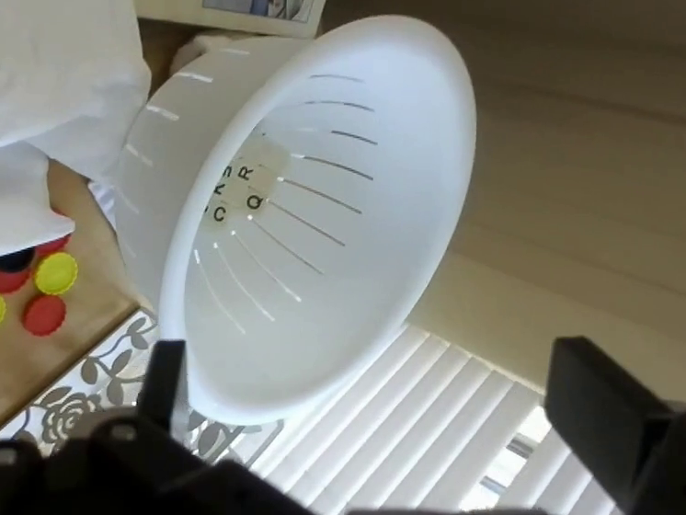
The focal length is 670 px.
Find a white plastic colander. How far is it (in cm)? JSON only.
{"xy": [296, 165], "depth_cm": 53.4}
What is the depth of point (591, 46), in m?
1.071
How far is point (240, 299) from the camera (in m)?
0.520
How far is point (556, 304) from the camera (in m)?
0.690
